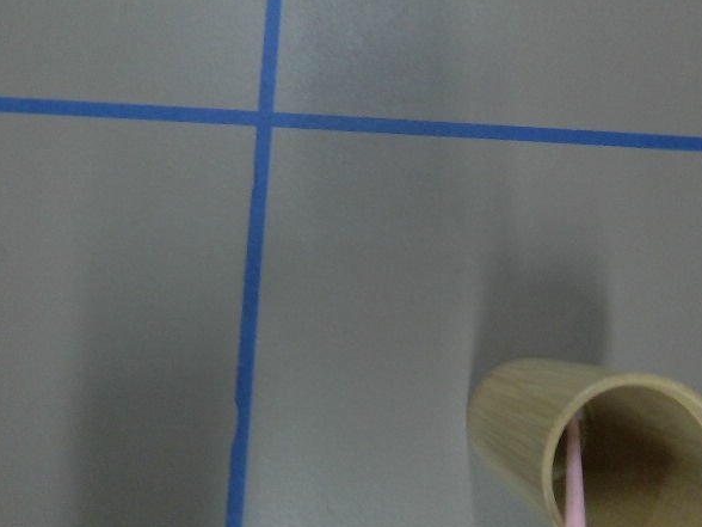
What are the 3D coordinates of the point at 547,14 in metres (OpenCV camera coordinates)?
(0.133, -0.168, 0.371)

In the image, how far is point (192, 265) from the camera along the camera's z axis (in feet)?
1.13

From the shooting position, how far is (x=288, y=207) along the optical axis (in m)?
0.35

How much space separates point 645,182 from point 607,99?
6.0 cm

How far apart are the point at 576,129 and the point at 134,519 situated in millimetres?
367

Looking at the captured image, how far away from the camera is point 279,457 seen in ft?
1.09

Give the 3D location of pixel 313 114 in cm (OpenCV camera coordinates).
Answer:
(-2.4, -9.7, 35.8)

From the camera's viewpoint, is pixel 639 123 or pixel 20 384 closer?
pixel 20 384

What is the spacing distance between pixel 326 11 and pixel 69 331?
0.856ft

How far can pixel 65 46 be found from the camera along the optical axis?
35.7 centimetres

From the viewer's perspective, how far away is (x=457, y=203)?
35.5 centimetres

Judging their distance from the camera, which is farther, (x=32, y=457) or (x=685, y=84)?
(x=685, y=84)

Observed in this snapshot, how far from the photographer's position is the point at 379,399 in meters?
0.34

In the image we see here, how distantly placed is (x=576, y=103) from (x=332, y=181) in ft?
0.56

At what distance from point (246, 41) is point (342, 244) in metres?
0.15

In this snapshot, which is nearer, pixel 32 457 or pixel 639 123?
pixel 32 457

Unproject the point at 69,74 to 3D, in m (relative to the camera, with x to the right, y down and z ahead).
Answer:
(-0.180, -0.121, 0.355)

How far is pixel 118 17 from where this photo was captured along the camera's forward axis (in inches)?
14.18

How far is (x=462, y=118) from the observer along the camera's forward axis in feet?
1.18

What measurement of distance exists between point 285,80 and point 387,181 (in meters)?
0.09

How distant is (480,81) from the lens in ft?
1.20
